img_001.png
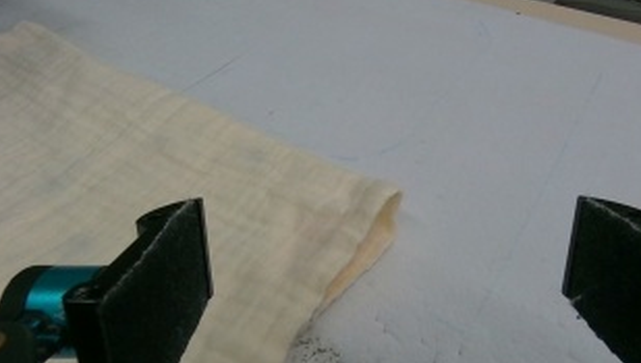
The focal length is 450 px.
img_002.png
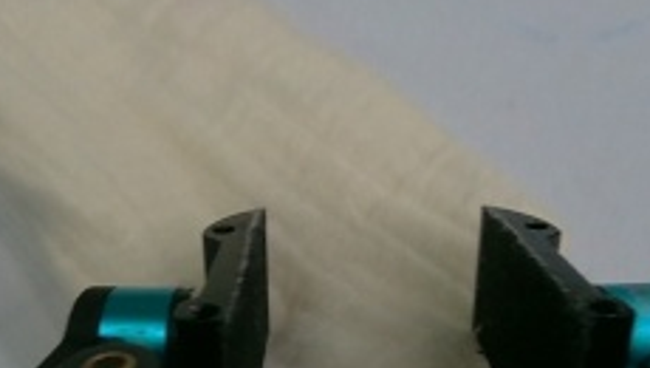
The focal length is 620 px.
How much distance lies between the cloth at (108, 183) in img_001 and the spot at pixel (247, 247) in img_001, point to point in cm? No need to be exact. 9 cm
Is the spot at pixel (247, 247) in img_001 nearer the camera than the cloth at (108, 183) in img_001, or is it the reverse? The spot at pixel (247, 247) in img_001
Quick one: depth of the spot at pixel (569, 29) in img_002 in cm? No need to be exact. 17 cm
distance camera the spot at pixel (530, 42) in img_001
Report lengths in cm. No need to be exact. 30 cm
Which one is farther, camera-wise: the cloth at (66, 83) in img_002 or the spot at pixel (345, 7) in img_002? The spot at pixel (345, 7) in img_002
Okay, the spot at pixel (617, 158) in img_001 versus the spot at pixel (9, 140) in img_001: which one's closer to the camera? The spot at pixel (617, 158) in img_001
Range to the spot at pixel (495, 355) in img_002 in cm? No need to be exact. 9 cm
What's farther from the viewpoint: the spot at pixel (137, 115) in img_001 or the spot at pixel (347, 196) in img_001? The spot at pixel (137, 115) in img_001
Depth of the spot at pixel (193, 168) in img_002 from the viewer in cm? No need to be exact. 13 cm
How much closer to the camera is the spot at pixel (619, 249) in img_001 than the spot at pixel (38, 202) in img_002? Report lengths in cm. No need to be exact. 5 cm
